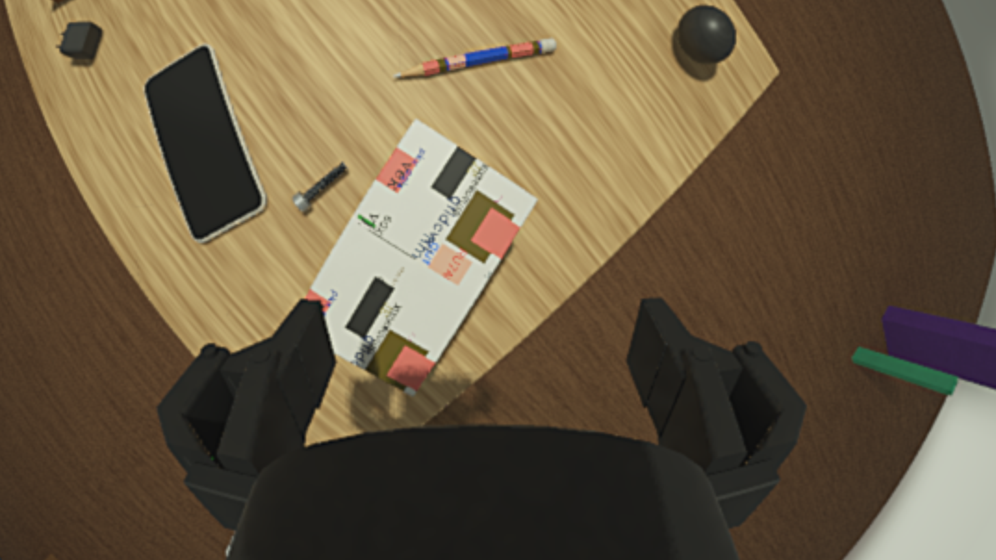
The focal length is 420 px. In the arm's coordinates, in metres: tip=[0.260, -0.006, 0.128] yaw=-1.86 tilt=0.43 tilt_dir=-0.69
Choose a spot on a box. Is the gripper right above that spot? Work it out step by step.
Box: pixel (416, 256)
Going straight down, the gripper lands at: (443, 273)
Offset right in the image ≈ -0.015 m
Offset up in the image ≈ 0.010 m
Image right, in the arm's axes = (cos(yaw), sin(yaw)) = (cos(-1.86), sin(-1.86)) = (-0.285, -0.958)
Image up, in the arm's axes = (-sin(yaw), cos(yaw)) = (0.958, -0.285)
Move = offset right · image right + offset up · image up = -0.015 · (-0.285, -0.958) + 0.010 · (0.958, -0.285) = (0.014, 0.012) m
Target = tip + move = (0.260, -0.006) + (0.014, 0.012) = (0.274, 0.006) m
Distance to move = √(0.014² + 0.012²) = 0.018 m
Lined up (within 0.02 m)? 0.018 < 0.02, so yes
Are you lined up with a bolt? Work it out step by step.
Bolt: pixel (316, 188)
Going straight down, the gripper lands at: (443, 273)
Offset right in the image ≈ -0.086 m
Offset up in the image ≈ 0.051 m
Image right, in the arm's axes = (cos(yaw), sin(yaw)) = (cos(-1.86), sin(-1.86)) = (-0.285, -0.958)
Image up, in the arm's axes = (-sin(yaw), cos(yaw)) = (0.958, -0.285)
Move = offset right · image right + offset up · image up = -0.086 · (-0.285, -0.958) + 0.051 · (0.958, -0.285) = (0.073, 0.068) m
Target = tip + move = (0.260, -0.006) + (0.073, 0.068) = (0.333, 0.062) m
Distance to move = √(0.073² + 0.068²) = 0.100 m
Lined up (within 0.02 m)? 0.100 ≥ 0.02, so no
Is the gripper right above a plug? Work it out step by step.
Plug: pixel (80, 39)
Going straight down, the gripper lands at: (443, 273)
Offset right in the image ≈ -0.319 m
Offset up in the image ≈ 0.190 m
Image right, in the arm's axes = (cos(yaw), sin(yaw)) = (cos(-1.86), sin(-1.86)) = (-0.285, -0.958)
Image up, in the arm's axes = (-sin(yaw), cos(yaw)) = (0.958, -0.285)
Move = offset right · image right + offset up · image up = -0.319 · (-0.285, -0.958) + 0.190 · (0.958, -0.285) = (0.273, 0.251) m
Target = tip + move = (0.260, -0.006) + (0.273, 0.251) = (0.533, 0.245) m
Distance to move = √(0.273² + 0.251²) = 0.371 m
Lined up (within 0.02 m)? 0.371 ≥ 0.02, so no
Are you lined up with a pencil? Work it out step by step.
Pencil: pixel (481, 58)
Going straight down, the gripper lands at: (443, 273)
Offset right in the image ≈ 0.036 m
Offset up in the image ≈ 0.149 m
Image right, in the arm's axes = (cos(yaw), sin(yaw)) = (cos(-1.86), sin(-1.86)) = (-0.285, -0.958)
Image up, in the arm's axes = (-sin(yaw), cos(yaw)) = (0.958, -0.285)
Move = offset right · image right + offset up · image up = 0.036 · (-0.285, -0.958) + 0.149 · (0.958, -0.285) = (0.132, -0.077) m
Target = tip + move = (0.260, -0.006) + (0.132, -0.077) = (0.392, -0.083) m
Distance to move = √(0.132² + (-0.077)²) = 0.153 m
Lined up (within 0.02 m)? 0.153 ≥ 0.02, so no
